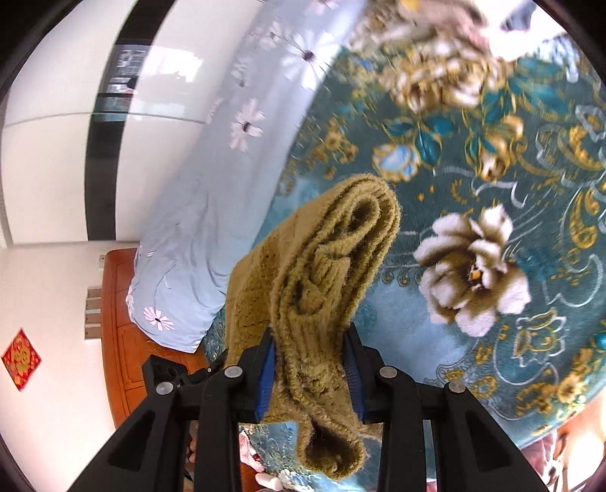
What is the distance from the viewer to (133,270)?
3.755 ft

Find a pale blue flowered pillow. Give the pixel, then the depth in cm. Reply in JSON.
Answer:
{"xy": [212, 197], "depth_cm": 73.0}

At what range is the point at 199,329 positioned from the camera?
0.844 m

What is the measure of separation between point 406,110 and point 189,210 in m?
0.829

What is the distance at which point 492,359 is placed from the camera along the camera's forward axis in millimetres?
202

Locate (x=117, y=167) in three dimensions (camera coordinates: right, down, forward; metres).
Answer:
(-1.183, -0.589, 1.037)

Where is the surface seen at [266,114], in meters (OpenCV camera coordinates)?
(-0.096, -0.359, 0.489)

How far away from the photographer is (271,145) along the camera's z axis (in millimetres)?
506

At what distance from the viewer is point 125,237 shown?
137.5 centimetres

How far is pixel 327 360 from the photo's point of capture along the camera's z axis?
0.369 ft

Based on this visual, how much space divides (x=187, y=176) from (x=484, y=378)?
1230 mm

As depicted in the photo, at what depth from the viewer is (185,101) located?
0.974 metres

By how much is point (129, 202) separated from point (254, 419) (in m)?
1.714

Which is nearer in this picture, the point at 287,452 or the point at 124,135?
the point at 287,452

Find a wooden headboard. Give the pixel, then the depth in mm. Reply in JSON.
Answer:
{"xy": [121, 322], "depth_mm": 881}

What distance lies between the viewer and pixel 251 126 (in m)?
0.535

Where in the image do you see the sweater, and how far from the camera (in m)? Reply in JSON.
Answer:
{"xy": [322, 265], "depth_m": 0.107}

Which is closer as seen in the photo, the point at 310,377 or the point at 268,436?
the point at 310,377

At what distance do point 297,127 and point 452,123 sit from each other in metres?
0.345

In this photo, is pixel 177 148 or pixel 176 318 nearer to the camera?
pixel 176 318
